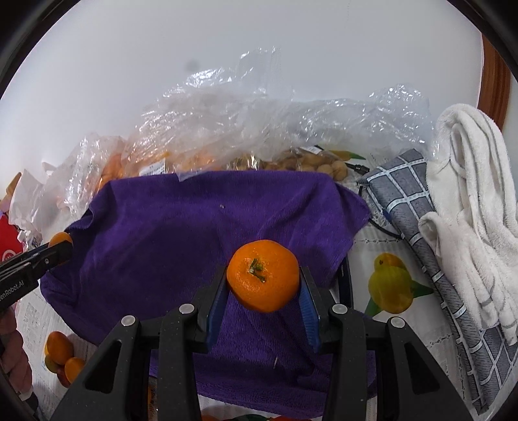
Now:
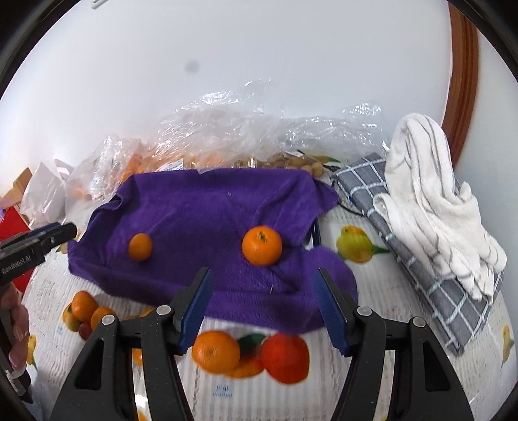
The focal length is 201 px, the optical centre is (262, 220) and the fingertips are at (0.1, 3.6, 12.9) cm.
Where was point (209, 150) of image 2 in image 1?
[197, 146]
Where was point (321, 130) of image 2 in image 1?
[349, 117]
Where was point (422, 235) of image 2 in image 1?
[476, 275]
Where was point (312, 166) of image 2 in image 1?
[333, 166]
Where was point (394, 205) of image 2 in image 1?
[447, 231]
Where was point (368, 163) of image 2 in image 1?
[406, 165]
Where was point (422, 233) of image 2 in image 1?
[476, 273]
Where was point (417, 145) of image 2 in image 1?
[474, 149]
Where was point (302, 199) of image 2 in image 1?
[322, 216]
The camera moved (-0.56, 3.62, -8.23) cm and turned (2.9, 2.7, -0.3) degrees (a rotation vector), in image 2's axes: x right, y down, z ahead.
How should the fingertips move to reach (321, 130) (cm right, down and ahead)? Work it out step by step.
Match in image 1: (349, 117)
Lens distortion: too large to triangulate
Depth ≈ 25.8 cm
Right of the camera ≈ 8.4 cm
Down from the camera ≈ -12.9 cm
From the fingertips = (right, down, depth) - fingertips = (8.4, -12.9, 25.8) - (0.1, 3.6, 12.9) = (8.3, -16.5, 12.9) cm
Between the fingers? no
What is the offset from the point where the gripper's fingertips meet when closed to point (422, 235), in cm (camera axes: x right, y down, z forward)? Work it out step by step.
Match in image 1: (476, 275)
Lens distortion: too large to triangulate
Depth ≈ 17.8 cm
Right of the camera ≈ 18.5 cm
Down from the camera ≈ 1.7 cm
From the fingertips = (right, down, depth) - fingertips = (18.5, 1.7, 17.8) - (0.1, 3.6, 12.9) = (18.4, -1.9, 4.9) cm
Between the fingers? no
